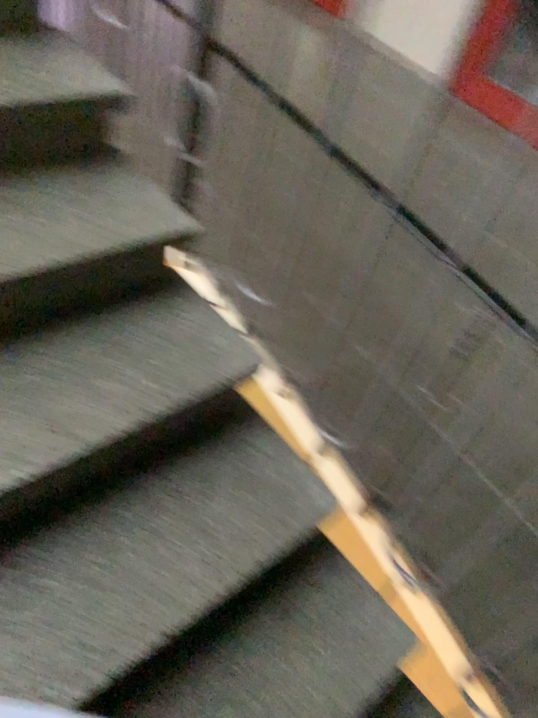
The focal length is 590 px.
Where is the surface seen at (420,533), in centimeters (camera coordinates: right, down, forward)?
(51, 60, 196)

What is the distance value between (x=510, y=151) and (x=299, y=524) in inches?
165

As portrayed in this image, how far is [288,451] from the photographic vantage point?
4.48 feet

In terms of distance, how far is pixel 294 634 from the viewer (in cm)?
120

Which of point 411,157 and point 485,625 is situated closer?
point 485,625

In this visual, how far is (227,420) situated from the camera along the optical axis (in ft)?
4.22

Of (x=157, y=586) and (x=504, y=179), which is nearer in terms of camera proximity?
(x=157, y=586)

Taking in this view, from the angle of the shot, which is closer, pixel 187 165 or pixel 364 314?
pixel 364 314

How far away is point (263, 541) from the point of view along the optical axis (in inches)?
46.3

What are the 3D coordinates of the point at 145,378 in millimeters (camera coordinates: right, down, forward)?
(-241, 53, 1164)

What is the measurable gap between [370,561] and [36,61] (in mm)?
1338

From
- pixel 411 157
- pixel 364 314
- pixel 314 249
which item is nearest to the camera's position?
pixel 364 314

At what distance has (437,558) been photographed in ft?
6.29

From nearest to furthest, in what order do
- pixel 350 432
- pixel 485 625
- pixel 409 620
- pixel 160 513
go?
pixel 160 513 < pixel 485 625 < pixel 409 620 < pixel 350 432

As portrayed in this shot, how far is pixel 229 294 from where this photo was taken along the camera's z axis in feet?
8.29

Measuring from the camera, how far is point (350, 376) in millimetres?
2355

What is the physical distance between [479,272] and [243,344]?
7.35 feet

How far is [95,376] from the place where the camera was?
3.76ft

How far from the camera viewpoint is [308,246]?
115 inches

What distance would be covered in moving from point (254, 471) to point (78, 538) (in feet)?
1.24

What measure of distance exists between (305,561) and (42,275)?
2.70 ft

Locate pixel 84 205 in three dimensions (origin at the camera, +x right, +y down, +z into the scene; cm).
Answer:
(-39, -31, 126)

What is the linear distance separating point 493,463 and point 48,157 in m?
1.83
